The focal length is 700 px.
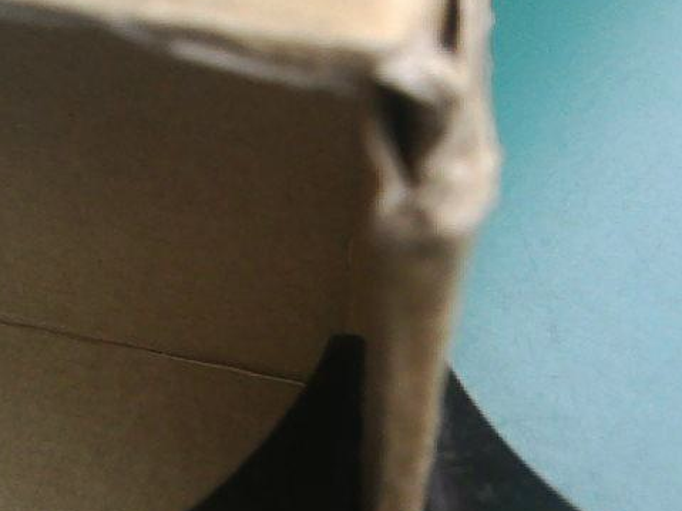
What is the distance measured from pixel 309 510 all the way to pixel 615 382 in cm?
18.2

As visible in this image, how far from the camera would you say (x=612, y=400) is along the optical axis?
0.226 metres

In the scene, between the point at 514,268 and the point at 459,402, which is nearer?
the point at 459,402

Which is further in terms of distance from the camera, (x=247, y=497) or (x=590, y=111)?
(x=590, y=111)

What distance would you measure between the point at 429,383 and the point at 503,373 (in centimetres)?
13.8

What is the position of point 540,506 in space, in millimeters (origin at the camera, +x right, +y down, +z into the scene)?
(20, 25, 73)

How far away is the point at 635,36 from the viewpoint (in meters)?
0.277

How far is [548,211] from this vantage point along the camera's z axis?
0.822ft

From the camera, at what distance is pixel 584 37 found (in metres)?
0.277

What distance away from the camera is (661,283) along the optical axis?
239 mm

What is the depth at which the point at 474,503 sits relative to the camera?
7.4 centimetres

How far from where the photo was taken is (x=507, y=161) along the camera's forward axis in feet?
0.849

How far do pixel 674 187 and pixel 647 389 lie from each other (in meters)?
0.076

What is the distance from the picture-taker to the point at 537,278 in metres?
0.242

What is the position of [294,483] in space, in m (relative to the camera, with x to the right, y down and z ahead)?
(-0.005, 0.024, 0.078)

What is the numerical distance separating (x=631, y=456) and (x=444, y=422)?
0.155 meters

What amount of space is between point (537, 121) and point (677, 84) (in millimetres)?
58

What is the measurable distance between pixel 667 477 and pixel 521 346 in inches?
2.23

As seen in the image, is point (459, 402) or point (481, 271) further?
point (481, 271)

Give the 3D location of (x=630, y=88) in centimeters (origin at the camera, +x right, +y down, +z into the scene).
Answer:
(11.3, -6.5, 26.7)

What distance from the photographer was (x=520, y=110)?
26.7 centimetres
